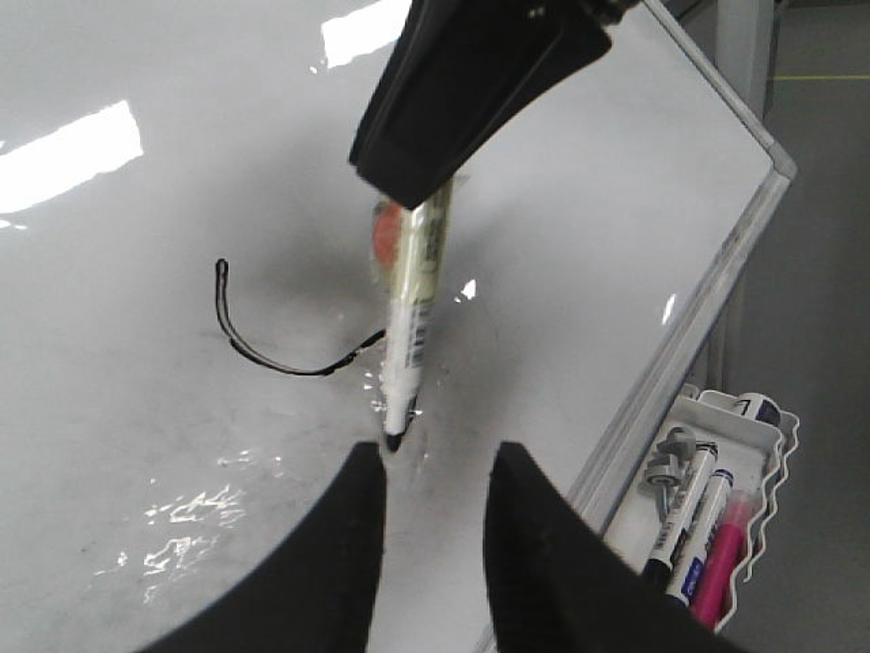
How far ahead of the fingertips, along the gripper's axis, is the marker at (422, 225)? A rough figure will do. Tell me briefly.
Something like 10 cm.
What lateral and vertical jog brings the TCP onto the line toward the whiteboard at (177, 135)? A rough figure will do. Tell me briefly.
Translate 9 cm left and 4 cm up.
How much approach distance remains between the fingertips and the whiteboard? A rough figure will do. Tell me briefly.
Around 15 cm to go.
